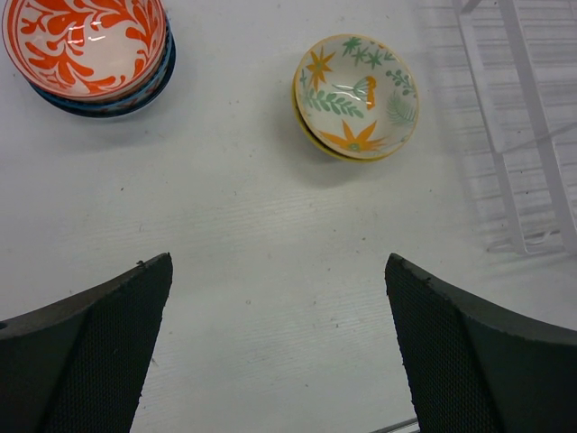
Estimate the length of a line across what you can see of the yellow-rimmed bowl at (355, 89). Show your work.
Physical size ≈ 12.1 cm
Opposite edges: (309, 50), (403, 143)
Size in pixels = √((403 - 309)² + (143 - 50)²) = 132 px
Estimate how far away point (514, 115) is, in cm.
44.3
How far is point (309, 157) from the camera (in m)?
0.371
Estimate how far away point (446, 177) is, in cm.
40.6
